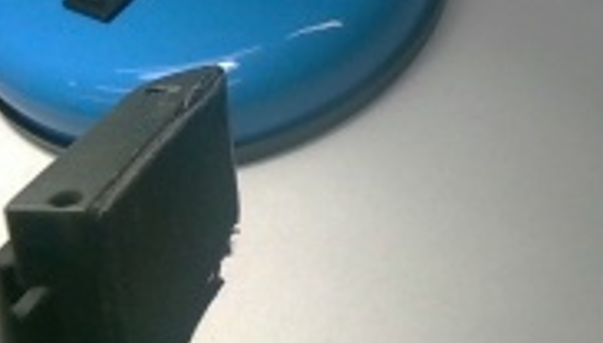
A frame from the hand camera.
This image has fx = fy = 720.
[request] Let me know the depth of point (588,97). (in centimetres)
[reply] 17 centimetres
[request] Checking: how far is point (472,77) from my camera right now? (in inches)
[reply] 7 inches
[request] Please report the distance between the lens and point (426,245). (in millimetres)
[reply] 163 millimetres
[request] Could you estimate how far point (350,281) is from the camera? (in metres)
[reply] 0.16 metres
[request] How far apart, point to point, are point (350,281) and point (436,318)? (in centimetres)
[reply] 2 centimetres
